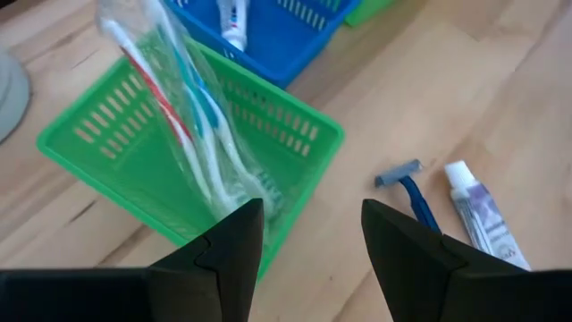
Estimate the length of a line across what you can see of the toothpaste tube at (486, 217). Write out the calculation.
Physical size ≈ 2.8 cm
Opposite edges: (465, 229), (499, 211)
Size in the image = √((499 - 465)² + (229 - 211)²) = 38 px
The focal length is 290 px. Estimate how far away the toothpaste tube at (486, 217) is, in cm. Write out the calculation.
Depth = focal length · physical size / size in the image = 290 · 2.8 / 38 = 21.4 cm
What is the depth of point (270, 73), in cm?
19.3
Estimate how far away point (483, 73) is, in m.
0.29
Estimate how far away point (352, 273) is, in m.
0.21
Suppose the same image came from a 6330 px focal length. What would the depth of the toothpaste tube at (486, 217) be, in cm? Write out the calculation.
Depth = focal length · physical size / size in the image = 6330 · 2.8 / 38 = 466.4 cm
